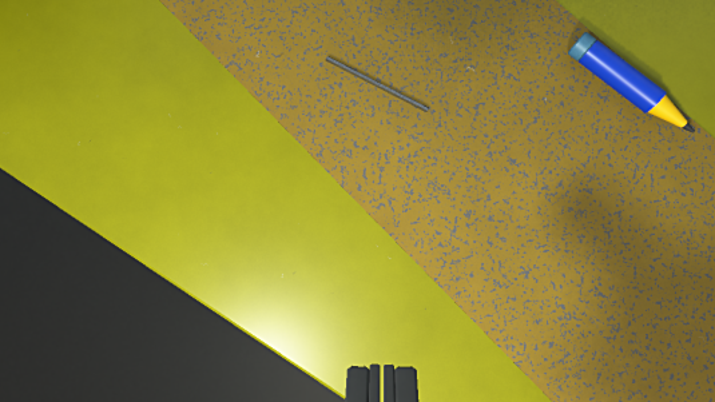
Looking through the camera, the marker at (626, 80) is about 31.2 cm away.
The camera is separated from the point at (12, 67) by 35.6 cm.
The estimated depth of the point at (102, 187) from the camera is 33.6 cm.
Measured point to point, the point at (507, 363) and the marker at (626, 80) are 20.5 cm apart.
